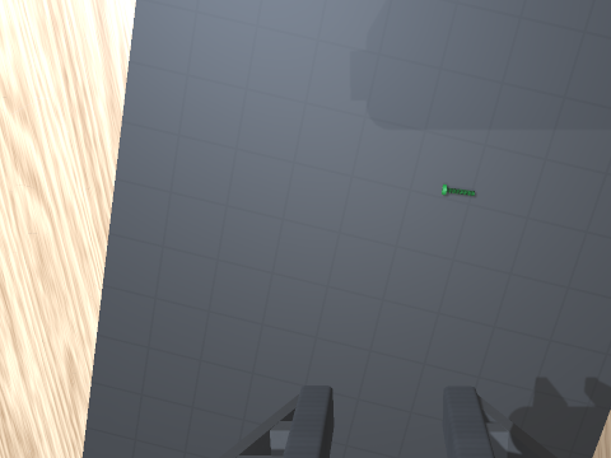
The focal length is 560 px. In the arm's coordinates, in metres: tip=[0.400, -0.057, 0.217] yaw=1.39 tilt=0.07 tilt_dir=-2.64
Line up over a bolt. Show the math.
Bolt: at (457, 191)
Going straight down, the gripper lands at: (403, 187)
Error right in the image ~ 0.037 m
Error up in the image ~ -0.002 m
Image right, in the arm's axes = (cos(yaw), sin(yaw)) = (cos(1.39), sin(1.39)) = (0.180, 0.984)
Image up, in the arm's axes = (-sin(yaw), cos(yaw)) = (-0.984, 0.180)
Move = error right * image right + error up * image up = 0.037 * (0.180, 0.984) + (-0.002) * (-0.984, 0.180) = (0.009, 0.036) m
Goal = tip + move = (0.400, -0.057) + (0.009, 0.036) = (0.409, -0.021) m
Distance to move = sqrt(0.009**2 + 0.036**2) = 0.037 m
Lined up before the move (within 0.02 m)? 0.037 >= 0.02, so no
